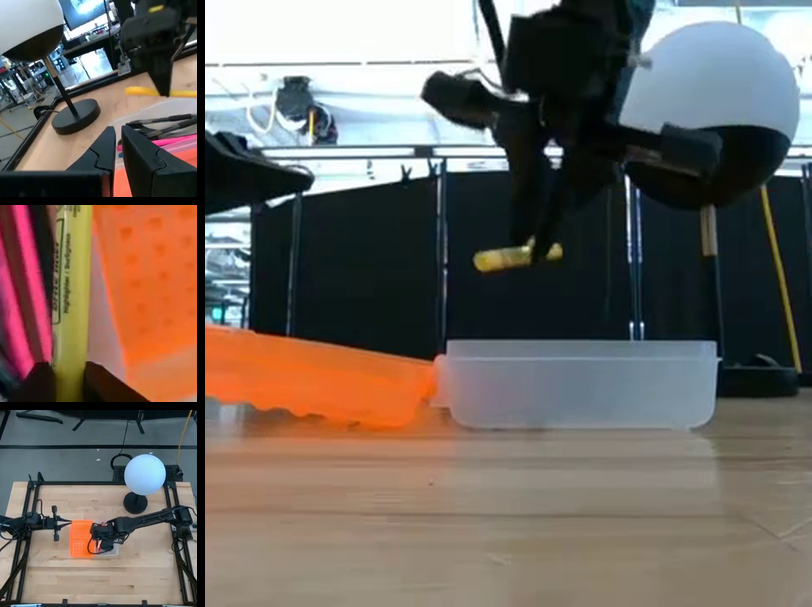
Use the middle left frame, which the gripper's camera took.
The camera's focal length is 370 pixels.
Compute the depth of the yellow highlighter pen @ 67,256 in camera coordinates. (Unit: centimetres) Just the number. 9.1
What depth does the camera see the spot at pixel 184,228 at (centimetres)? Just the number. 22.6
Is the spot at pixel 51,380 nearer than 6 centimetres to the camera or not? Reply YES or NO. NO.
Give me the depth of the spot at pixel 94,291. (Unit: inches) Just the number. 8.3
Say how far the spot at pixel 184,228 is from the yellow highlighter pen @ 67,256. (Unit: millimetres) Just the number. 149
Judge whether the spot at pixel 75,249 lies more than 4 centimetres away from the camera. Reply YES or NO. YES.
